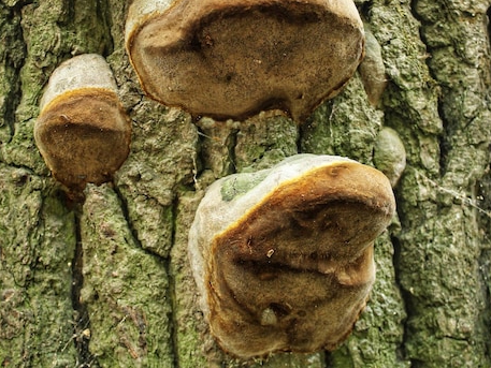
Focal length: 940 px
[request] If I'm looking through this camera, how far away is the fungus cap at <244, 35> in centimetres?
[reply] About 58.4 cm
